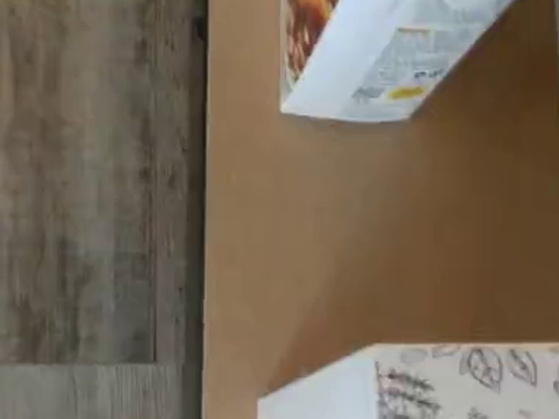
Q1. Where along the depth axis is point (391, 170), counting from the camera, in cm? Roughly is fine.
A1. Its depth is about 39 centimeters.

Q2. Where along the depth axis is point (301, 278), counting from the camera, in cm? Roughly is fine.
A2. Its depth is about 37 centimeters.

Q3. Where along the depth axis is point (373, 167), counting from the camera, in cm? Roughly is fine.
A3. Its depth is about 39 centimeters.

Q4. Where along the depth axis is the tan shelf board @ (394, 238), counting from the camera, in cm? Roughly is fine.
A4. Its depth is about 39 centimeters.

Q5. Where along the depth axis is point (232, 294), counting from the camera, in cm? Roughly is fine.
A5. Its depth is about 37 centimeters.

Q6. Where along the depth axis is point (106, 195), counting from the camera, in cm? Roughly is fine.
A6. Its depth is about 44 centimeters.

